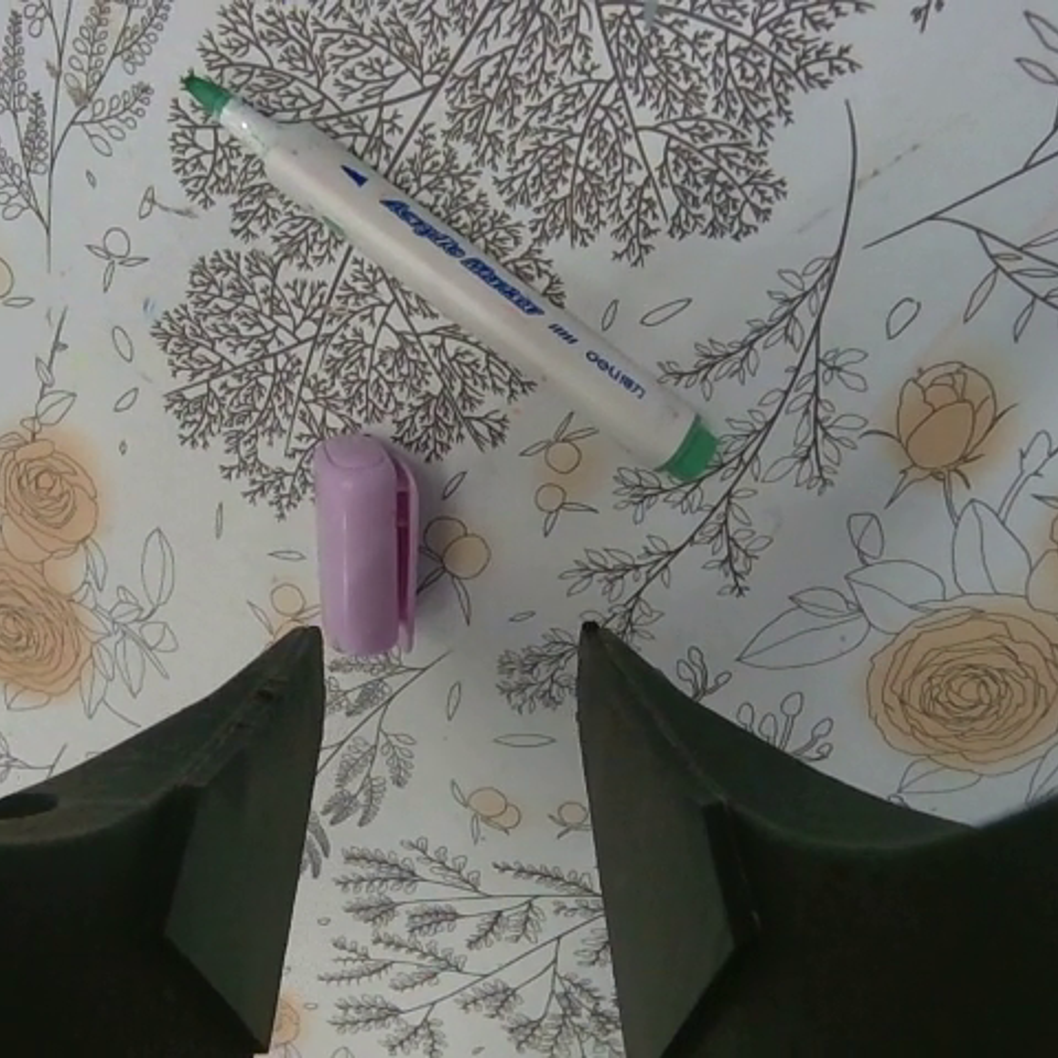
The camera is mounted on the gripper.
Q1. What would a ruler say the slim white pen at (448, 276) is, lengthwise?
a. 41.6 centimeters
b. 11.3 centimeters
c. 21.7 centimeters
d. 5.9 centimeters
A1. b

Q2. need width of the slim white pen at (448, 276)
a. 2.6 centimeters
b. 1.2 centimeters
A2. b

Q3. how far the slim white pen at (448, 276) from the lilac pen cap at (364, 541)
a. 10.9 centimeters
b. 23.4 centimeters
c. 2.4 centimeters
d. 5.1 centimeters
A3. d

